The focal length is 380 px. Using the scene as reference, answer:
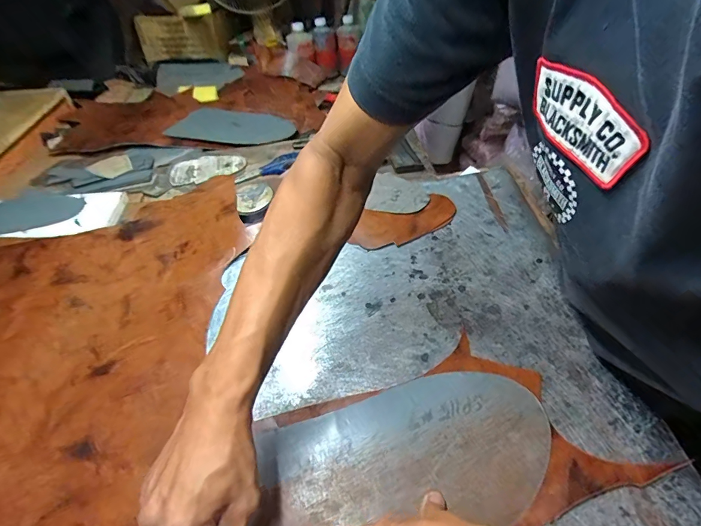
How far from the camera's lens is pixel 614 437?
1.133 feet

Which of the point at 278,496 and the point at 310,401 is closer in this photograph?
the point at 278,496

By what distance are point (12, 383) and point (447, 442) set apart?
1.573 ft

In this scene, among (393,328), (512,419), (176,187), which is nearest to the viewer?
(512,419)

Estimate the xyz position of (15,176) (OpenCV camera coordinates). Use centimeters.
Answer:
(-71.5, -18.5, 82.1)

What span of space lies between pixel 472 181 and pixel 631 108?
443 mm

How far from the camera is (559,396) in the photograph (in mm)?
378

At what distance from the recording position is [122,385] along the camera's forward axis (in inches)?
16.81

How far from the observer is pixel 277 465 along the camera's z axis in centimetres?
35.6

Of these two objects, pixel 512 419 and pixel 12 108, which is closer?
pixel 512 419

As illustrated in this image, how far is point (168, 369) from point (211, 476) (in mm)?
215

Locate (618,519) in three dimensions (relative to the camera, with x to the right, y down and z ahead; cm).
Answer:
(21.2, 20.3, 30.4)

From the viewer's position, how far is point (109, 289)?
1.746 feet

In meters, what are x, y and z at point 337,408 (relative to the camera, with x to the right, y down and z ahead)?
(-0.014, 0.147, 0.390)

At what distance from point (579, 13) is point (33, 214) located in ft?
2.585

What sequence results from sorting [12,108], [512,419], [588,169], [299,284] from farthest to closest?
1. [12,108]
2. [512,419]
3. [299,284]
4. [588,169]

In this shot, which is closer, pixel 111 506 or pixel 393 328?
pixel 111 506

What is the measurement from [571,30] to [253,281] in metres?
0.268

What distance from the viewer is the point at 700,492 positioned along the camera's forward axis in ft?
1.012

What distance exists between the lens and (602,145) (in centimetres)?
20.8

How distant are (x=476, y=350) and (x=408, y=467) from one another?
5.64 inches

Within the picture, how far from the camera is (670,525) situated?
0.978 ft

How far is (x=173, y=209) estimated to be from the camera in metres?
0.655
